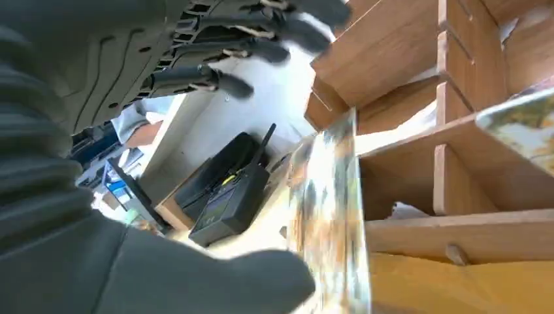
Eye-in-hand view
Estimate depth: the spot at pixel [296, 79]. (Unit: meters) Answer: Depth: 0.60 meters.
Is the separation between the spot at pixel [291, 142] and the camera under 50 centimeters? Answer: no
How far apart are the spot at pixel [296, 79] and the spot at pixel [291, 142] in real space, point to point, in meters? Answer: Close to 0.17 meters.
